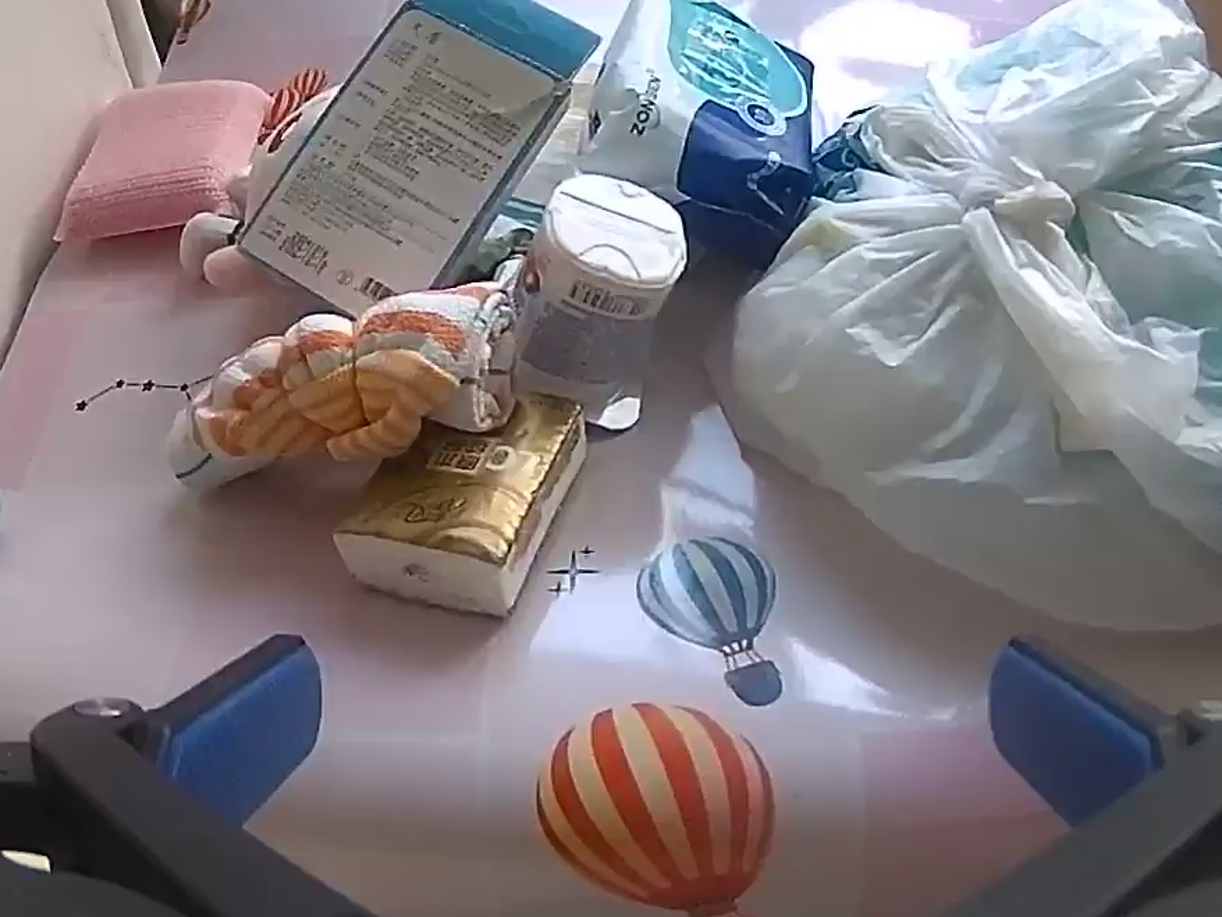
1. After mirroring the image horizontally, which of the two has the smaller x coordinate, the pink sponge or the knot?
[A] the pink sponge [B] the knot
B
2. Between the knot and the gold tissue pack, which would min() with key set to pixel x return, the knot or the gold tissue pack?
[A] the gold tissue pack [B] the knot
A
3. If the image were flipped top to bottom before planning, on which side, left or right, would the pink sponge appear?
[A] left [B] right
A
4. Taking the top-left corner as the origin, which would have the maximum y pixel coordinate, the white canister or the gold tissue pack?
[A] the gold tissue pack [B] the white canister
A
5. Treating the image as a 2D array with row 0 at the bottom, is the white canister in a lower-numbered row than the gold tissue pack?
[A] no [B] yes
A
